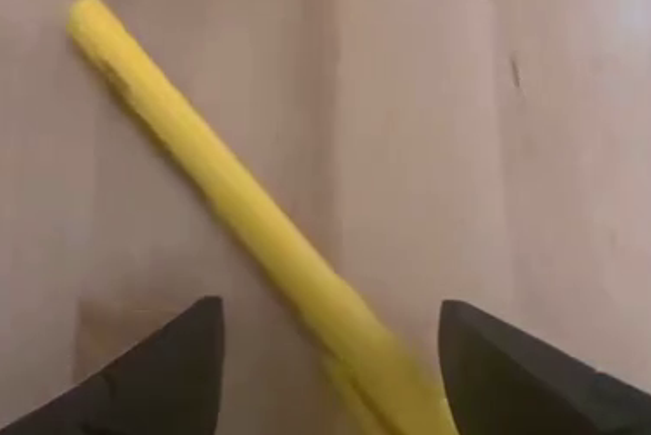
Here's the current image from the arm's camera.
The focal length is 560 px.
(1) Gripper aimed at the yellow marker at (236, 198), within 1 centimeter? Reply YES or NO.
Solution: NO
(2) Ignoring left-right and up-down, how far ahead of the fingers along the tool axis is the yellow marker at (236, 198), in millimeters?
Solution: approximately 10 millimeters
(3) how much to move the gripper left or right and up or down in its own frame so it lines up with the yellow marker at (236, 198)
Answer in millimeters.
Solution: left 20 millimeters; up 22 millimeters
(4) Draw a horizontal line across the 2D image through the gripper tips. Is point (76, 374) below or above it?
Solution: below
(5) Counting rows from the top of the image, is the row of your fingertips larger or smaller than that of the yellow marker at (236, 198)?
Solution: larger
